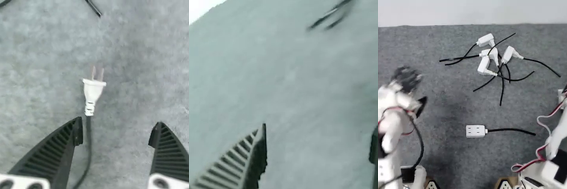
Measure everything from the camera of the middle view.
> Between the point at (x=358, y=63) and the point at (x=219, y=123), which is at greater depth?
point at (x=219, y=123)
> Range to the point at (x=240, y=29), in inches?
16.8
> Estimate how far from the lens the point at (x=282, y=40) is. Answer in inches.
15.0
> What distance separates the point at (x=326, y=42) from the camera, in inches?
13.8
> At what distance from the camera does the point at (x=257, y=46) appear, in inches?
15.7
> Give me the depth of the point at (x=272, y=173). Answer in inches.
12.5
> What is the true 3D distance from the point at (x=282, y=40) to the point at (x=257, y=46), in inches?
1.6
